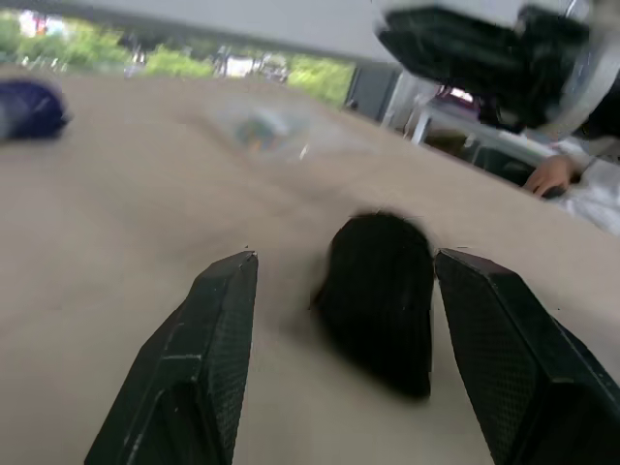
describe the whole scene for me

Two black gripper fingers reach over a beige tabletop, with a dark, blurry object between them. Further back there's a dark blue item at the left and a clear plastic-looking item, and part of another black and white device comes in at the upper right. A person's hand is visible at the right edge, and there's bright greenery in the background.

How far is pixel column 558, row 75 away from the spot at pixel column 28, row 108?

34.7 cm

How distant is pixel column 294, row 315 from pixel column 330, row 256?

4.8 cm

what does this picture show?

A wrist-camera view of a black two-finger gripper over a beige table, with a small dark object near its fingers.

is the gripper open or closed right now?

Open, fingers apart.

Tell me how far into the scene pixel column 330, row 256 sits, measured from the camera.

24.5 cm

